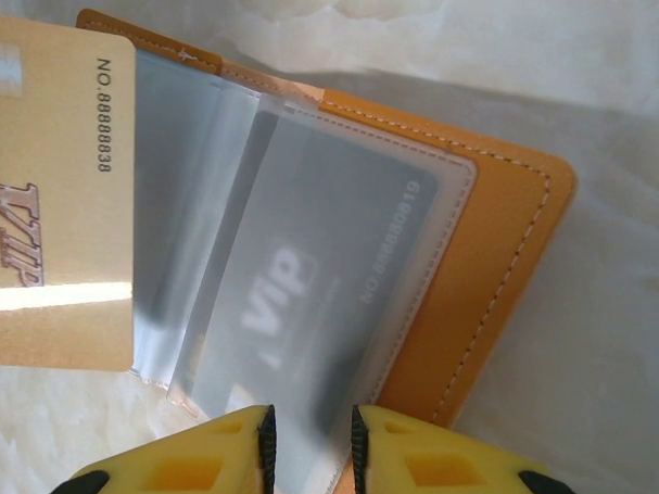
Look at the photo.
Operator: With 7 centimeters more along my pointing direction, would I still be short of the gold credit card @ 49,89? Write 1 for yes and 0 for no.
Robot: 0
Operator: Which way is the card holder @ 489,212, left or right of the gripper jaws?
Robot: right
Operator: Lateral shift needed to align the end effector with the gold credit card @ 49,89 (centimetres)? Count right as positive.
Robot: -5.9
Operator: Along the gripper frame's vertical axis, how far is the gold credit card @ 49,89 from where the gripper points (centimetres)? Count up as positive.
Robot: +6.7
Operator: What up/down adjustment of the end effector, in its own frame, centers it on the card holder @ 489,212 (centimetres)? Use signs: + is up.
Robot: +4.6
